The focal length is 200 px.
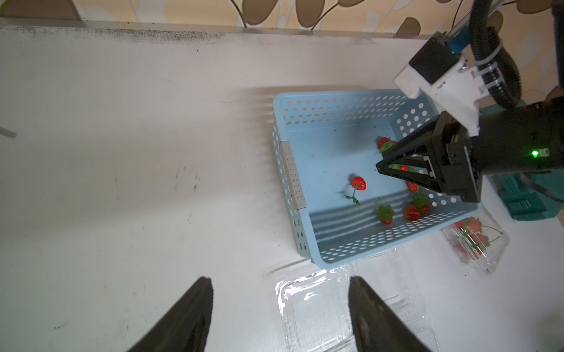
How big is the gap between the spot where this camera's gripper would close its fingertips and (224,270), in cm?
18.8

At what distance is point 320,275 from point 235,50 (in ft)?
1.29

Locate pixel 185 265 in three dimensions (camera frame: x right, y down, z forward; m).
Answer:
(-0.120, 0.106, 0.246)

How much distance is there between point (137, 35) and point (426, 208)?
0.57 meters

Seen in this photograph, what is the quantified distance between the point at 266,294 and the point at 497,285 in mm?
436

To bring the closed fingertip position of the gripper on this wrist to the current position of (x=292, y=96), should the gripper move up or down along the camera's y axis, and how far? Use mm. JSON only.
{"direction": "up", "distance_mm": 152}

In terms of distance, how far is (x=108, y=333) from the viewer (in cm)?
20.9

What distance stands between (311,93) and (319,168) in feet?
0.38

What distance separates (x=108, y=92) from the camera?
0.29 meters

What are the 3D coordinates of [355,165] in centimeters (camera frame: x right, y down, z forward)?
(13.5, -1.6, 35.7)

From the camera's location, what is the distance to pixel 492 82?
0.17 meters

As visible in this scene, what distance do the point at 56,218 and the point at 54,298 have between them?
80 mm

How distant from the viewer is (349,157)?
14.16 inches

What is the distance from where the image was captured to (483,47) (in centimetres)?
15.5

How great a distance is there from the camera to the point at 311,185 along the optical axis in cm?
32.2

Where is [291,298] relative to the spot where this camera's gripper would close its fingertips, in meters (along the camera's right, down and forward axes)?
(0.013, 0.105, 0.170)

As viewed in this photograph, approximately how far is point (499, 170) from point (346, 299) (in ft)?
0.75

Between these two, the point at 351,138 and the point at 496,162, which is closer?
the point at 496,162

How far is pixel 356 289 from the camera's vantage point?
86 millimetres

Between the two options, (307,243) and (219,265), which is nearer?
(307,243)

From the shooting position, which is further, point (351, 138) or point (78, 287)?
point (351, 138)

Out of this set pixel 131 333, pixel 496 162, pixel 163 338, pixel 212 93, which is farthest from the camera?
pixel 212 93

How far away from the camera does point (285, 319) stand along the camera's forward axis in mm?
256

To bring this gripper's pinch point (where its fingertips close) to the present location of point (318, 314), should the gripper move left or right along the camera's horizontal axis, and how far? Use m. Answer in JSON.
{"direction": "right", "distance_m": 0.051}

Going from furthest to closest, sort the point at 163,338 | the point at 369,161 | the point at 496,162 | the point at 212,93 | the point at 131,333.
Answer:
the point at 369,161 > the point at 212,93 > the point at 131,333 > the point at 496,162 > the point at 163,338

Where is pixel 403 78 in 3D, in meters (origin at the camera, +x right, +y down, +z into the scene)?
(0.133, -0.098, 0.214)

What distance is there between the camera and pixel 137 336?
215mm
